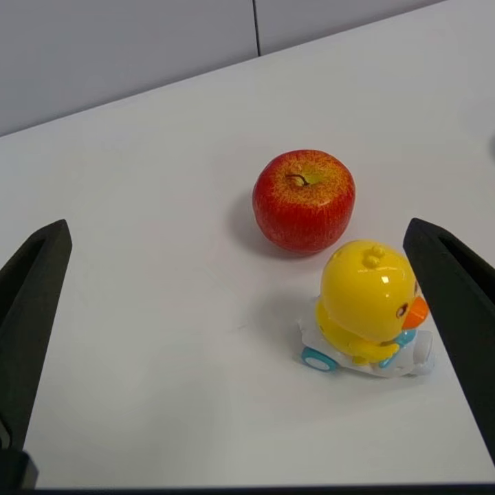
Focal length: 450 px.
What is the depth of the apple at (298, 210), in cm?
35.5
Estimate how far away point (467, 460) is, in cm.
27.5
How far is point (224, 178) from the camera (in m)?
0.451
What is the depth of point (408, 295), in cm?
23.2
